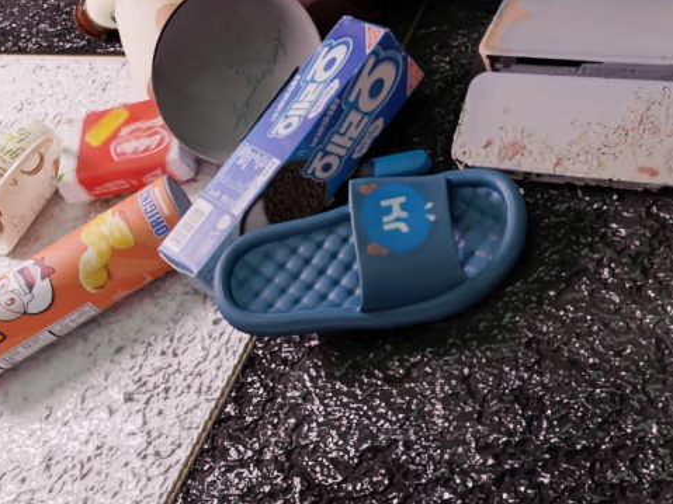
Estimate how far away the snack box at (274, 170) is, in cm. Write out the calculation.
Edges: (392, 34), (198, 282)
Physical span ≈ 22.7 cm
Apparent span = √((392 - 198)² + (282 - 34)²) = 315 px
Focal length ≈ 1290 px
Depth = focal length × physical span / apparent span = 1290 × 22.7 / 315 = 93.0 cm
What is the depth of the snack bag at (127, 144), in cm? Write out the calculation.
Edges: (57, 184), (196, 158)
Physical span ≈ 11.7 cm
Apparent span = √((196 - 57)² + (184 - 158)²) = 141 px
Depth = focal length × physical span / apparent span = 1290 × 11.7 / 141 = 107.0 cm
